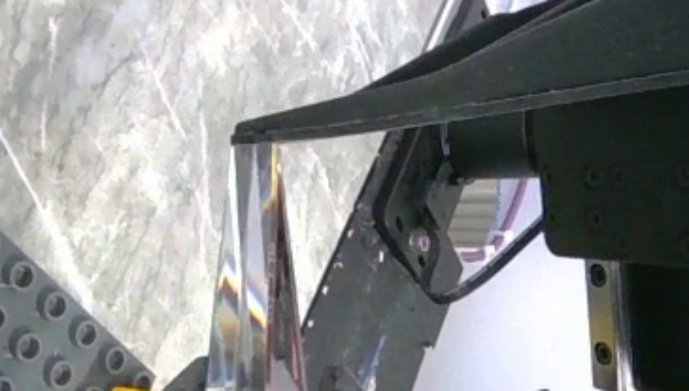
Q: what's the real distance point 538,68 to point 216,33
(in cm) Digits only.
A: 23.7
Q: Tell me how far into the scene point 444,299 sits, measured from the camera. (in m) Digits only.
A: 0.445
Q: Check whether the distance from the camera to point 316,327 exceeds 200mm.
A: yes
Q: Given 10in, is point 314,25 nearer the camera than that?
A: no
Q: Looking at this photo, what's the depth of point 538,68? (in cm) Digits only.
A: 14.7
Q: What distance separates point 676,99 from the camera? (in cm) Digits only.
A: 17.0
